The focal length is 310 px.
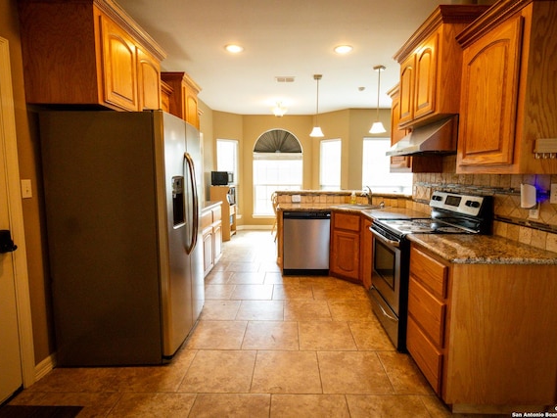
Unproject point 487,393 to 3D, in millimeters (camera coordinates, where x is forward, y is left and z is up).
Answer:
(1670, -1146, -1007)

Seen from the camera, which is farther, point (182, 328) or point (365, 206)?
point (365, 206)

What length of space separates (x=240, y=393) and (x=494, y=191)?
218cm

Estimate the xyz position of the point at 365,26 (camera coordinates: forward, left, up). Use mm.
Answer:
(2844, -807, 1685)

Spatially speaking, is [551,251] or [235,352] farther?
[235,352]

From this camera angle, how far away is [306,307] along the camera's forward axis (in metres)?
3.07

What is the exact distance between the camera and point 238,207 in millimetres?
7288

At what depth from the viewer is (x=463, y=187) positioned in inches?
101

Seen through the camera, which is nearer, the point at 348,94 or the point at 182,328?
the point at 182,328

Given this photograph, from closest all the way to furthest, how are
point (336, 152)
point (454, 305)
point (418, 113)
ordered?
point (454, 305) < point (418, 113) < point (336, 152)

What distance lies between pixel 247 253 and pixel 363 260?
2.28m

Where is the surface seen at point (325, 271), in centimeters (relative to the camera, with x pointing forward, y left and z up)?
(402, -62, -82)

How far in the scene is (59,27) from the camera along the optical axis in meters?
1.93

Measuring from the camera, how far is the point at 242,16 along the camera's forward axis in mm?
2656

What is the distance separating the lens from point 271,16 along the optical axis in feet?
8.71

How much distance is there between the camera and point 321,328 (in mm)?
2659

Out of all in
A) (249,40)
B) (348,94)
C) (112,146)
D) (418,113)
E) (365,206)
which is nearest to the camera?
(112,146)

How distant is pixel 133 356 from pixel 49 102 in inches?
69.7

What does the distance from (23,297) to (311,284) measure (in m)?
2.69

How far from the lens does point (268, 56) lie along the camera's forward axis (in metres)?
3.58

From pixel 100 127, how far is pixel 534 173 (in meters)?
2.54

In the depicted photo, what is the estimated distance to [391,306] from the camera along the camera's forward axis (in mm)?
2452

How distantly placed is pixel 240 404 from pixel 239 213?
568 cm
